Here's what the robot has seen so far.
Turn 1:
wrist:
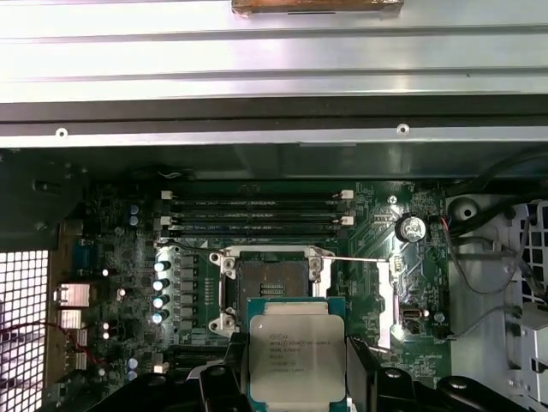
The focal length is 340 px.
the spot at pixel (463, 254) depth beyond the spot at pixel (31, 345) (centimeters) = 6
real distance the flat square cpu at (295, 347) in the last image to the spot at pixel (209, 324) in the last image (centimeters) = 14
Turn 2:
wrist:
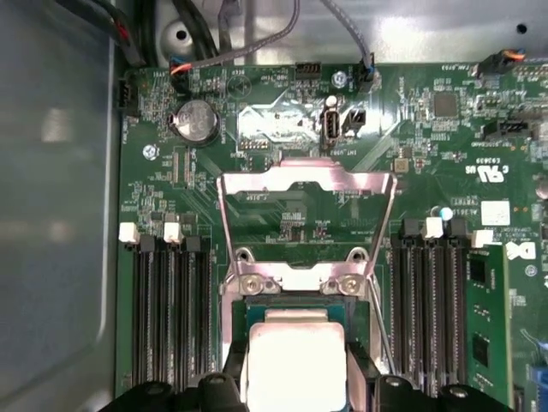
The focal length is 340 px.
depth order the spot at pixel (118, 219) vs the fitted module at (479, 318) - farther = spot at pixel (118, 219)
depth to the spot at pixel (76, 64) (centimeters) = 14
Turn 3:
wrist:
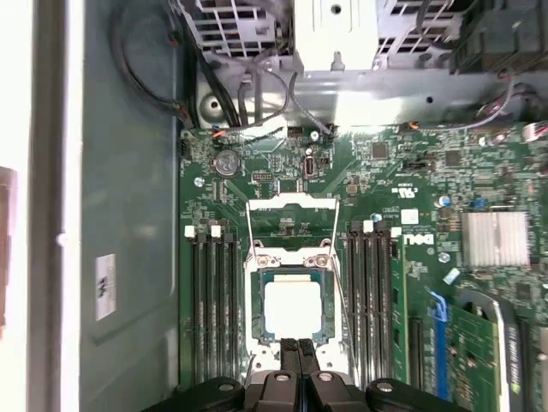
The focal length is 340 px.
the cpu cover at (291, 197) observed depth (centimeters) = 27
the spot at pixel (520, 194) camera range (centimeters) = 27
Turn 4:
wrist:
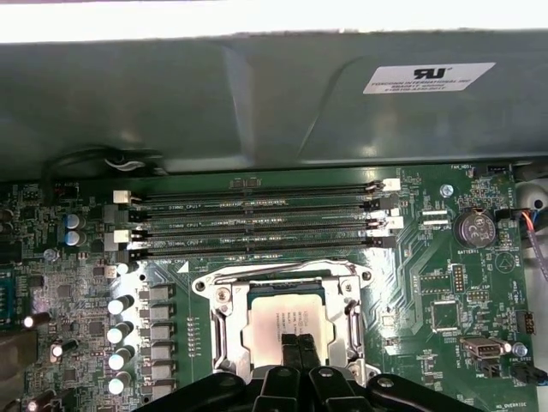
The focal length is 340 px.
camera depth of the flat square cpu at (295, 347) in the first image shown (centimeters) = 15
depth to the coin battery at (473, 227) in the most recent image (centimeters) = 19
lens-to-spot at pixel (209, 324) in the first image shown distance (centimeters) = 28
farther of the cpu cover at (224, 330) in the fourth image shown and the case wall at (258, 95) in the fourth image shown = cpu cover
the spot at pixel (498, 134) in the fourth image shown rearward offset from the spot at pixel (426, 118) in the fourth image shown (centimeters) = 3
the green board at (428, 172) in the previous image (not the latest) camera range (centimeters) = 27
